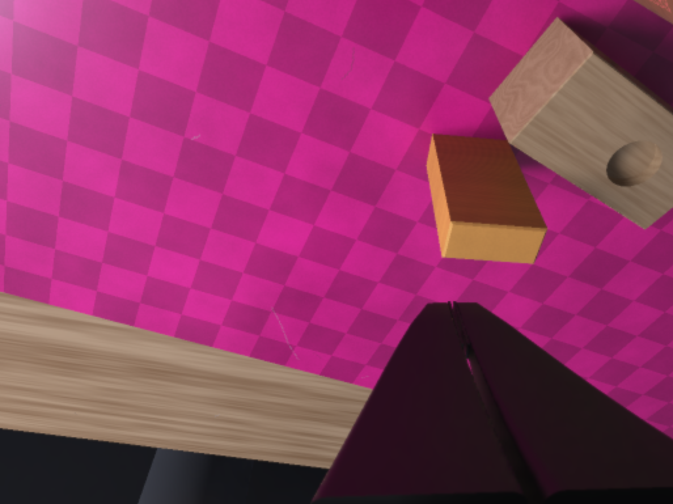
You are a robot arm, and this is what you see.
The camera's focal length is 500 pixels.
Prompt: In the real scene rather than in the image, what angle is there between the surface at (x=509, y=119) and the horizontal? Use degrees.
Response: 90°

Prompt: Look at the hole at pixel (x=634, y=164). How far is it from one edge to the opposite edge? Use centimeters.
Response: 2.0 centimetres

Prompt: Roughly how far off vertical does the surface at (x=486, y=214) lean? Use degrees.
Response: 0°

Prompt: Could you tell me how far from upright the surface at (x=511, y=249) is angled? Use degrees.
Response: 90°

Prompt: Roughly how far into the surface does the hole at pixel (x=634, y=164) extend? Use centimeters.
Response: 0.5 centimetres

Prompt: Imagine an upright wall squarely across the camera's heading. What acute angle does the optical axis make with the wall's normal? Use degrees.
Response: 48°

